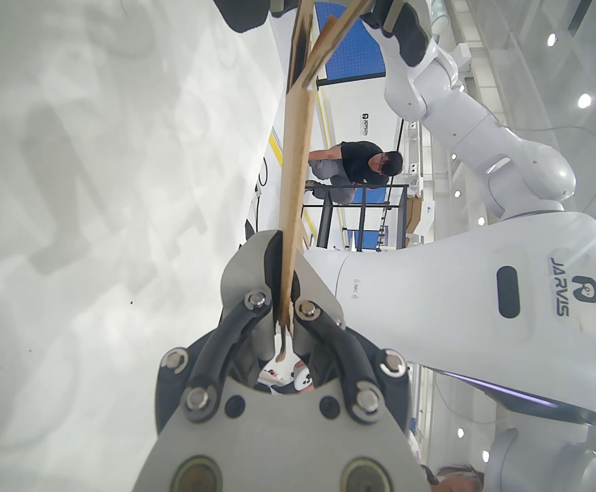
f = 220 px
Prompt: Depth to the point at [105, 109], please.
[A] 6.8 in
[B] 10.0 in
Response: A

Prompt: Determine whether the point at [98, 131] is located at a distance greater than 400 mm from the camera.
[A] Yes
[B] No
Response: B

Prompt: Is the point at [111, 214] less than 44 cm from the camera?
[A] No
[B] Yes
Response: B

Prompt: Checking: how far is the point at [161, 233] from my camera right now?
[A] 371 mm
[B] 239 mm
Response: B

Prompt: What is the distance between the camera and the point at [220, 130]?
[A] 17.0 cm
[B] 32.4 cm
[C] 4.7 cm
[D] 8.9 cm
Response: B

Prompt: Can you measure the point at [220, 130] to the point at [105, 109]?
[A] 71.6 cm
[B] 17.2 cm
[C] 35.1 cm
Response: B

